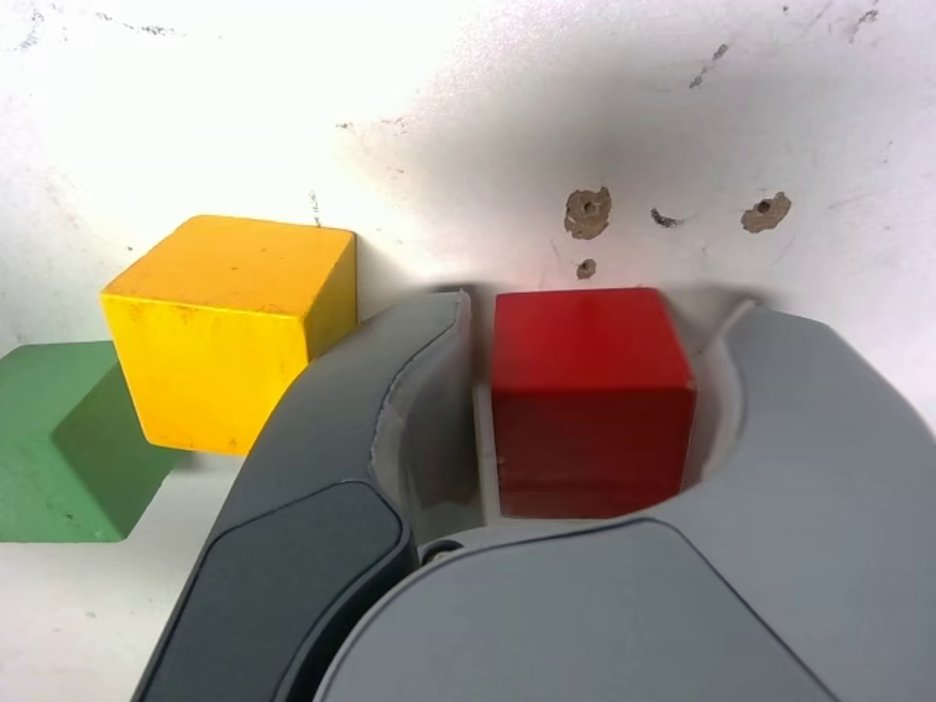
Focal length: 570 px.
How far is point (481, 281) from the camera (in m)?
0.144
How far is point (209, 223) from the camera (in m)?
0.135
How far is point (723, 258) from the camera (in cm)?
13.5
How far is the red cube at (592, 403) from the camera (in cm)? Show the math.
Real size ≈ 3.8 cm
Edges: (493, 407), (694, 399)
Size in pixels = √((694 − 493)² + (407 − 399)²) = 201 px
Depth = focal length × real size ÷ size in pixels = 570 × 3.8 ÷ 201 = 10.8 cm
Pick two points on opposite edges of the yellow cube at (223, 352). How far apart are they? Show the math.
Real size ≈ 5.5 cm
Edges: (212, 452), (239, 218)
Size in pixels = √((239 − 212)² + (452 − 218)²) = 236 px
